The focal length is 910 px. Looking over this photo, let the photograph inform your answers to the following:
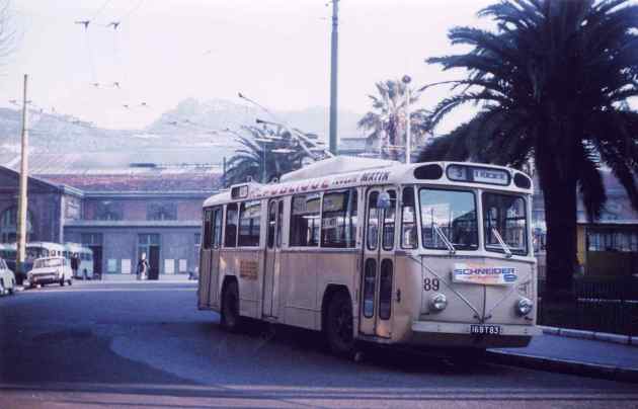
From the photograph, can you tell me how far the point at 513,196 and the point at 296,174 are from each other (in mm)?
5057

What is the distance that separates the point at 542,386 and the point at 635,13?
1224 cm

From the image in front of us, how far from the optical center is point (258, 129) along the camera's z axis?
49.0 m

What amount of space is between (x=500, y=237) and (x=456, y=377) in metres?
2.14

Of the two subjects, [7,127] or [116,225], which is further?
[116,225]

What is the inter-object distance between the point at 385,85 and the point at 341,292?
36.5 metres

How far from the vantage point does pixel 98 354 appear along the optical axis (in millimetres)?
13562

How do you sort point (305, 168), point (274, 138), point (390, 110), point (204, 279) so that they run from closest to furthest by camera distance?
1. point (305, 168)
2. point (204, 279)
3. point (274, 138)
4. point (390, 110)

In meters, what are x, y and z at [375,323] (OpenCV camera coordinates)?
(0.79, 1.68, 12.81)

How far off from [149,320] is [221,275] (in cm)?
246

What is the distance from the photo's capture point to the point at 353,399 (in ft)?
32.0

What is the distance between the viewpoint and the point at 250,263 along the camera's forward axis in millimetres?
17609

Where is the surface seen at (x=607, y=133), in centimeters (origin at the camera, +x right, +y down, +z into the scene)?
(680, -169, 2139)

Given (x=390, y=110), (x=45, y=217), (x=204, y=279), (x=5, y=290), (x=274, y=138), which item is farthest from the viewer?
(x=45, y=217)

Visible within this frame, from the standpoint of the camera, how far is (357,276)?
44.0 feet

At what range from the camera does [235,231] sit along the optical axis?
18.8m

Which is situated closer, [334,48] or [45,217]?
[334,48]

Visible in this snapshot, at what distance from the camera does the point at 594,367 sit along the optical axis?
1240 centimetres

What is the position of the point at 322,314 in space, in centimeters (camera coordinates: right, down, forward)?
(6, 176, 1449)

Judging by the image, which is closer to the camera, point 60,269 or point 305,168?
point 305,168

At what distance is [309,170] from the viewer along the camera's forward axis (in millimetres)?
16531

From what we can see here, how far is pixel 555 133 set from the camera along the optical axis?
67.4 feet

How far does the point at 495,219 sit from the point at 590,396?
321 centimetres
